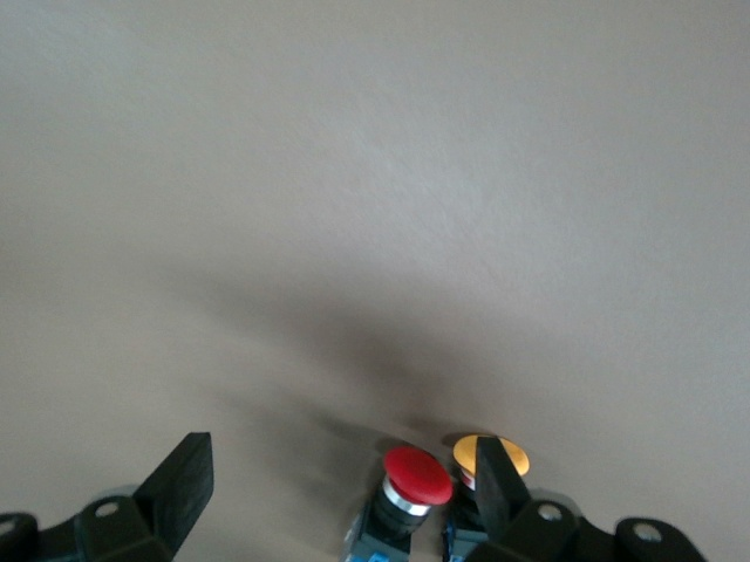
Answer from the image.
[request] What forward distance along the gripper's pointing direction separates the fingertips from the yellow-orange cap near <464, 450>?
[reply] Estimated 0.070 m.
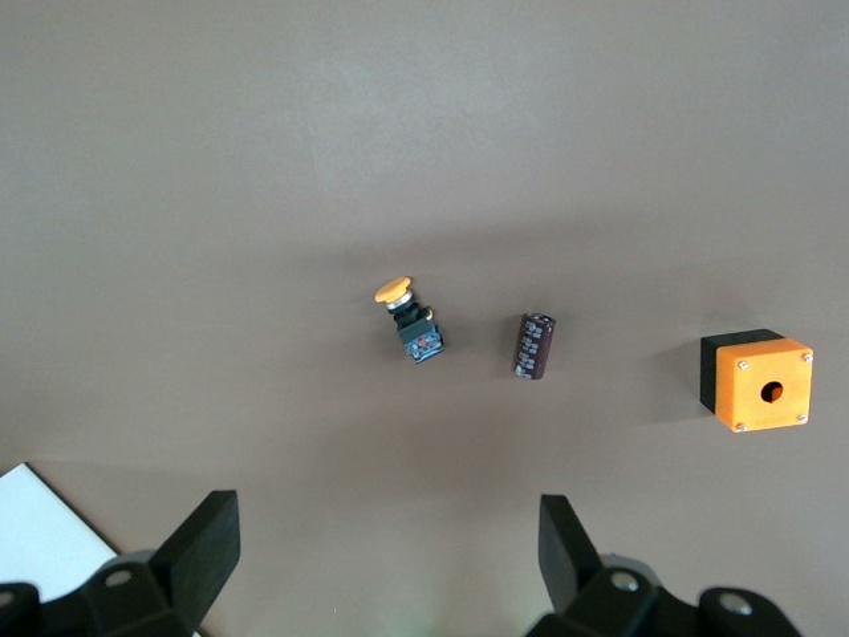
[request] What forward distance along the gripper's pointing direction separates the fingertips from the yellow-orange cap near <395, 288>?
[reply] Estimated 0.327 m.
